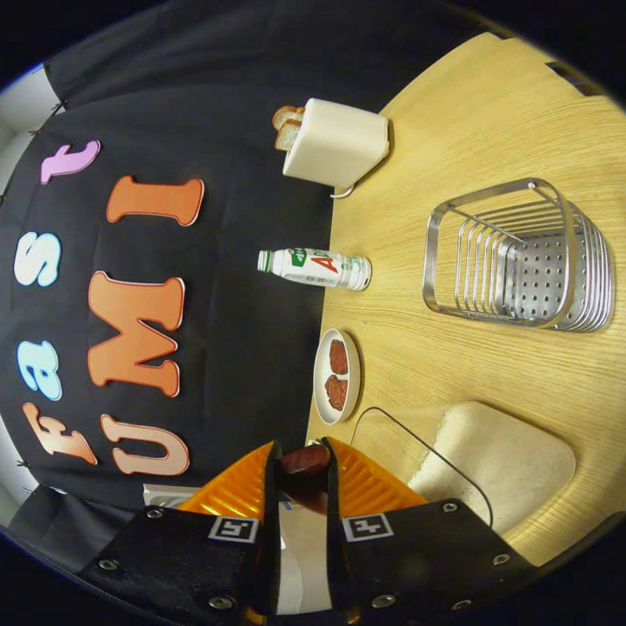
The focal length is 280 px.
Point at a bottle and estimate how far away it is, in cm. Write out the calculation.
Position in the image: (308, 266)
Edges: (258, 259), (370, 275)
Size in the image = sqrt((370 - 258)^2 + (275 - 259)^2) = 113 px
True size ≈ 17.7 cm
Depth = focal length * true size / size in the image = 280 * 17.7 / 113 = 43.9 cm
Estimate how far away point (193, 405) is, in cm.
77.9
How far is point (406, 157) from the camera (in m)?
0.32
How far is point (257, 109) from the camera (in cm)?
67.5
